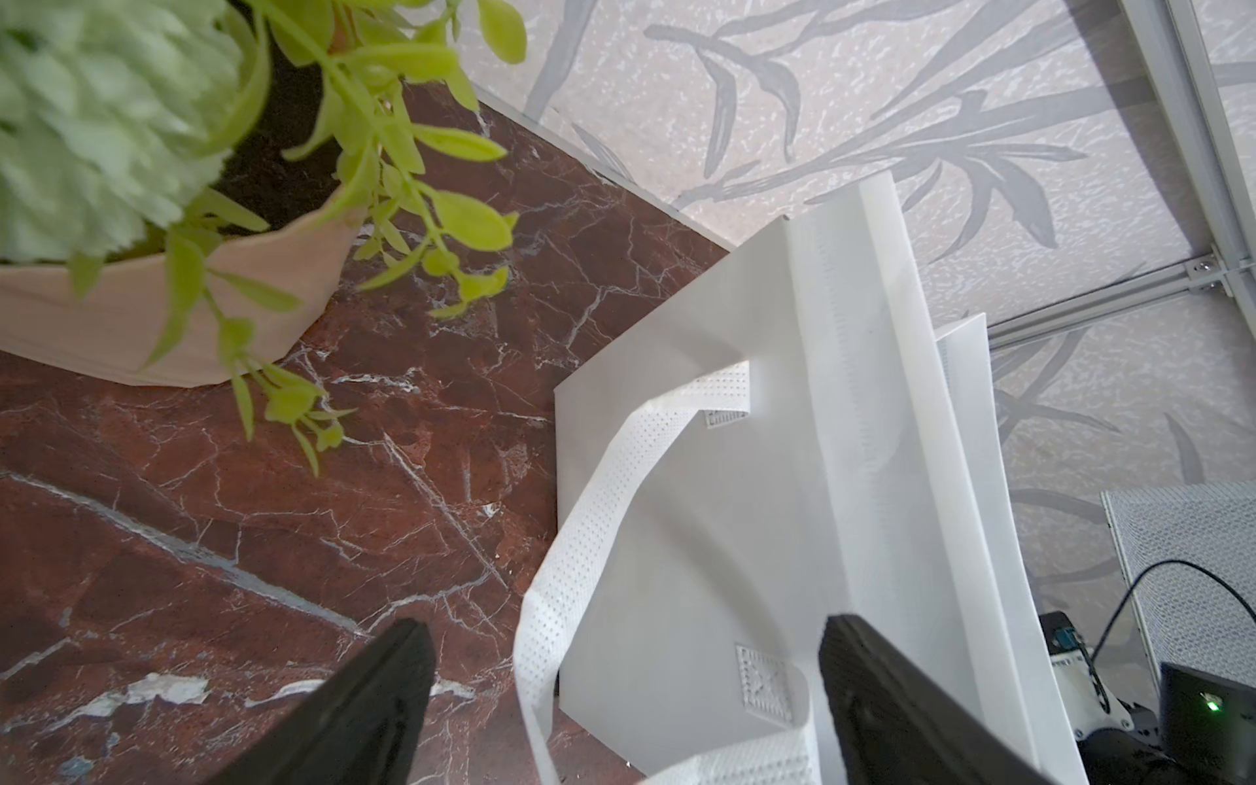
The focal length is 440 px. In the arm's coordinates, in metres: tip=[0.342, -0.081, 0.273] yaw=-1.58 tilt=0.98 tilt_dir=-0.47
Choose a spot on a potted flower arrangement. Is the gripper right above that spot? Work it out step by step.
Potted flower arrangement: at (106, 74)
Where the gripper would land: (524, 616)
Offset right in the image ≈ -0.094 m
Offset up in the image ≈ 0.068 m
Image right, in the arm's axes = (cos(yaw), sin(yaw)) = (cos(-1.58), sin(-1.58)) = (-0.009, -1.000)
Image up, in the arm's axes = (-sin(yaw), cos(yaw)) = (1.000, -0.009)
Move = offset right × image right + offset up × image up = -0.094 × (-0.009, -1.000) + 0.068 × (1.000, -0.009) = (0.069, 0.093) m
Target = tip + move = (0.342, -0.081) + (0.069, 0.093) = (0.411, 0.012) m
Distance to move = √(0.069² + 0.093²) = 0.116 m
Lined up (within 0.02 m)? 0.116 ≥ 0.02, so no
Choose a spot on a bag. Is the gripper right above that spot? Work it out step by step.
Bag: at (791, 508)
Where the gripper would land: (524, 616)
Offset right in the image ≈ 0.091 m
Offset up in the image ≈ 0.034 m
Image right, in the arm's axes = (cos(yaw), sin(yaw)) = (cos(-1.58), sin(-1.58)) = (-0.009, -1.000)
Image up, in the arm's axes = (-sin(yaw), cos(yaw)) = (1.000, -0.009)
Move = offset right × image right + offset up × image up = 0.091 × (-0.009, -1.000) + 0.034 × (1.000, -0.009) = (0.033, -0.091) m
Target = tip + move = (0.342, -0.081) + (0.033, -0.091) = (0.375, -0.172) m
Distance to move = √(0.033² + (-0.091)²) = 0.097 m
Lined up (within 0.02 m)? 0.097 ≥ 0.02, so no
